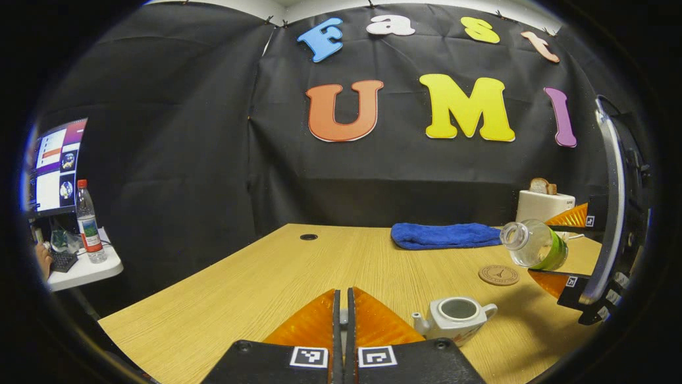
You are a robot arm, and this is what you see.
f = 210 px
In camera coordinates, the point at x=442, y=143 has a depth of 62.2 cm.
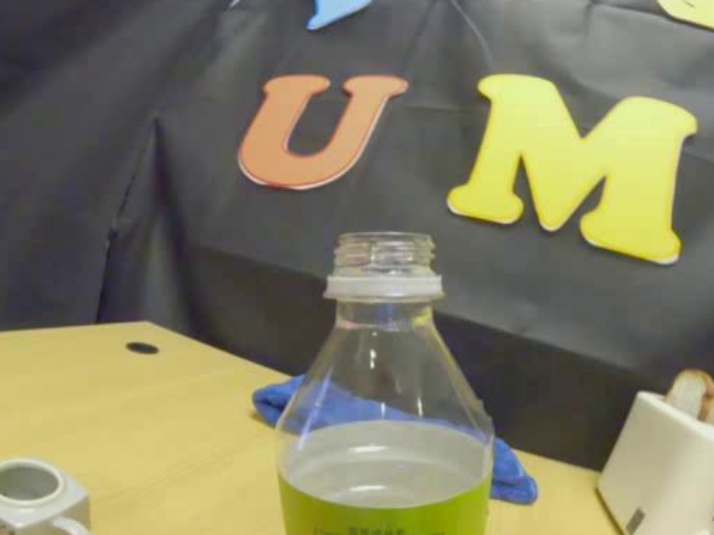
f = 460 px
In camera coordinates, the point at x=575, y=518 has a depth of 38.8 cm.
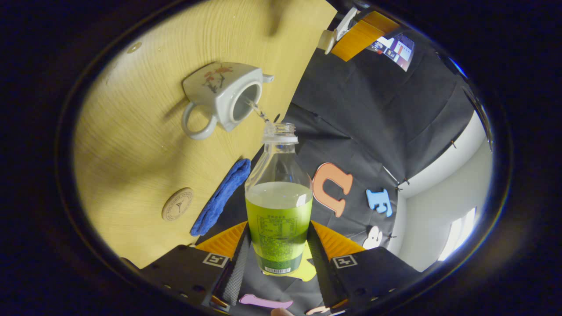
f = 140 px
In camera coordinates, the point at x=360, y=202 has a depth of 85.4 cm.
